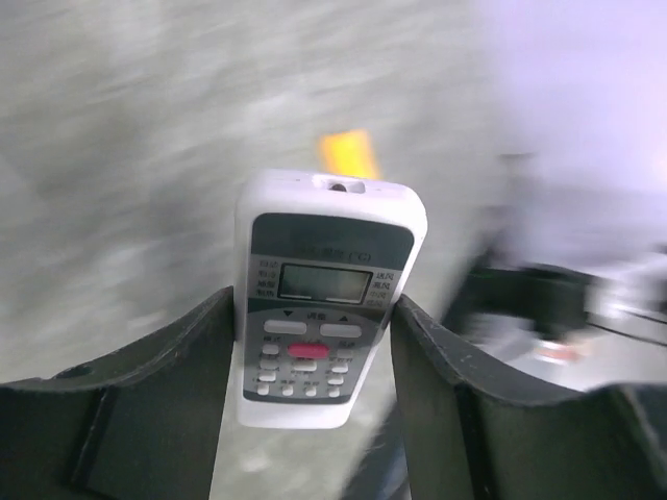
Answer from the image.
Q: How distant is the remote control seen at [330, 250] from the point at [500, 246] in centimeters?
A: approx. 71.4 cm
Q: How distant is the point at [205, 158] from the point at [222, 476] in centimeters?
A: approx. 21.8 cm
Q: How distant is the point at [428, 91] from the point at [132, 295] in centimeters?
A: approx. 45.1 cm
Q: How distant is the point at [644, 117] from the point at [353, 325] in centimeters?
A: approx. 65.9 cm
